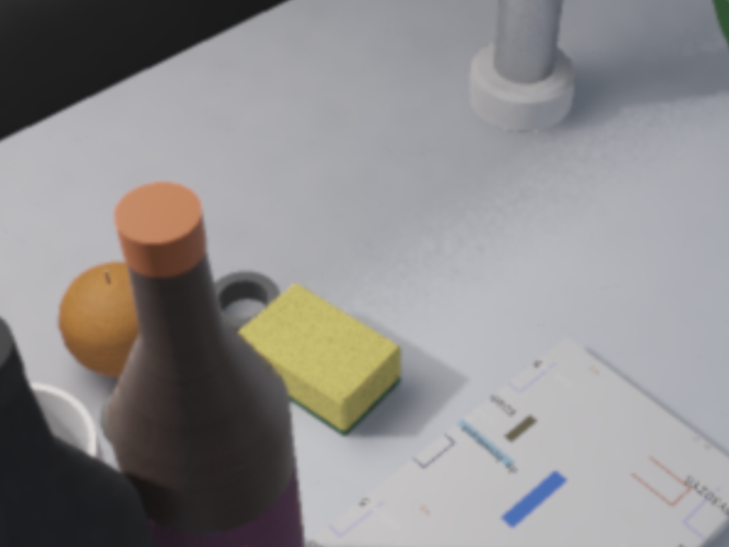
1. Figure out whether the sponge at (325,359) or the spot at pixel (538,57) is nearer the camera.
The sponge at (325,359)
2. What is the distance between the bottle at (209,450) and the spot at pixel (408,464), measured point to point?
Approximately 23.8cm
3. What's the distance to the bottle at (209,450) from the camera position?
Approximately 46.5cm
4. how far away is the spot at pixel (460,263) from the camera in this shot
Approximately 80.6cm
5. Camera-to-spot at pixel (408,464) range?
Approximately 68.3cm
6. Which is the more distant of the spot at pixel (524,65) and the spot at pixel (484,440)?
The spot at pixel (524,65)
